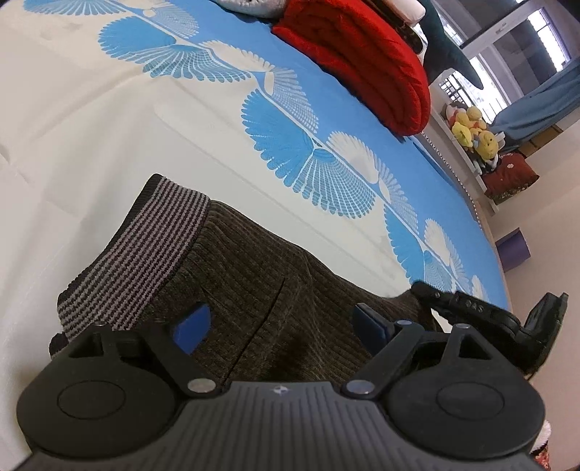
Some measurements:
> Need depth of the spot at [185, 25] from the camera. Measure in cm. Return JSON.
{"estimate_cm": 36.7}
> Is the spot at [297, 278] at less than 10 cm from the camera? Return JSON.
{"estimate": false}
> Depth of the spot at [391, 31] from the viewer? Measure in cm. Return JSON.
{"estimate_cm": 55.1}
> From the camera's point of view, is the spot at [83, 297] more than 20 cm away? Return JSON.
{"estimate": false}
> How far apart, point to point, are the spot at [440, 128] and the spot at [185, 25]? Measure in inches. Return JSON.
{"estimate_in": 49.4}
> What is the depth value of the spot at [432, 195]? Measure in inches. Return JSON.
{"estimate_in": 29.1}
